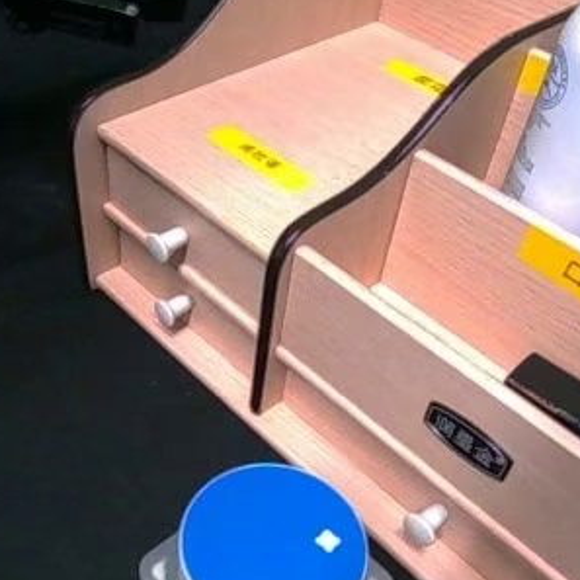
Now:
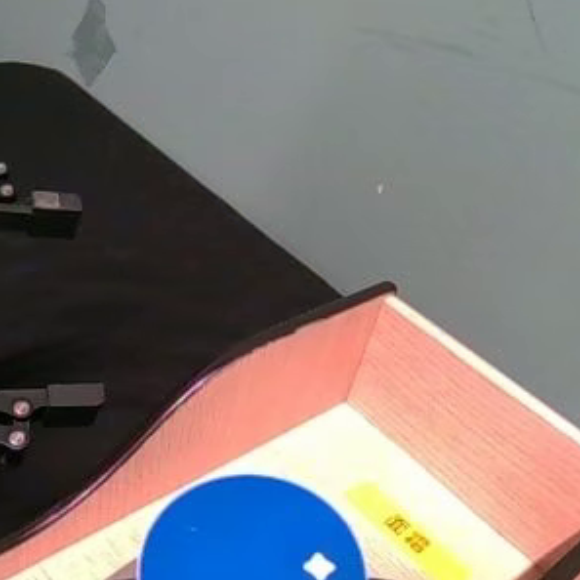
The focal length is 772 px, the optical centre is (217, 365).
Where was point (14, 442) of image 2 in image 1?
[129, 11]
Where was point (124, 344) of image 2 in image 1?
hidden
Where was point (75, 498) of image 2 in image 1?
[180, 48]
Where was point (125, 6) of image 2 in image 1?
out of view
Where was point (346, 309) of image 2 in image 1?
out of view
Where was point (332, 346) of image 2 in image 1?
out of view
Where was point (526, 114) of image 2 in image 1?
out of view
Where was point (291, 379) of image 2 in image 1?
out of view
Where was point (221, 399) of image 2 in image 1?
out of view
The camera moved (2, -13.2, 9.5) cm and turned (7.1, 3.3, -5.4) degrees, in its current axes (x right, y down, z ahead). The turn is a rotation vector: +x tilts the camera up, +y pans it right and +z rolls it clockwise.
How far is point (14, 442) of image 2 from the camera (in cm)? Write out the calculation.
In image 1: (129, 11)
Lens distortion: small
Corrected for the turn = (129, 11) rotated by (-7.1, -3.3, 5.4) degrees = (117, 111)
Disparity in y = 111 - 442 = -331 px
Pixels from centre = 111 - 365 = -254 px
Depth = (focal length * move down - pixels from centre * move ahead) / disparity = (772 * (-13.2) - (-254) * 9.5) / (-331) = (-10190.4 - (-2413)) / (-331) = -7777.4 / (-331) = 23.5 cm
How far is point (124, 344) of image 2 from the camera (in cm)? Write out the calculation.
In image 1: hidden, so can't triangulate
Depth: about 45.6 cm
